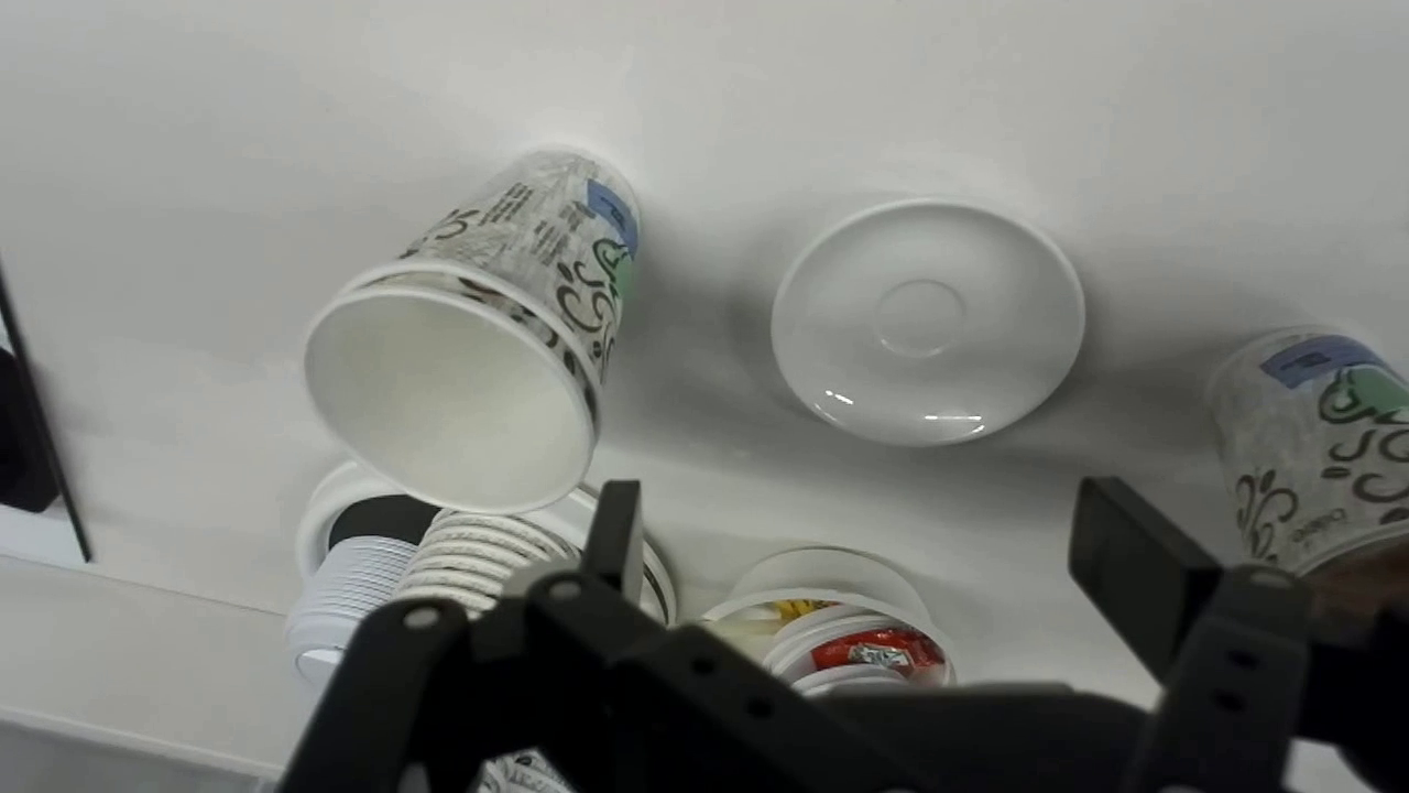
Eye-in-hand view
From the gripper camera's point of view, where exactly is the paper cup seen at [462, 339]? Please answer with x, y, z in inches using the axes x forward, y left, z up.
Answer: 8.9, 2.7, 0.7
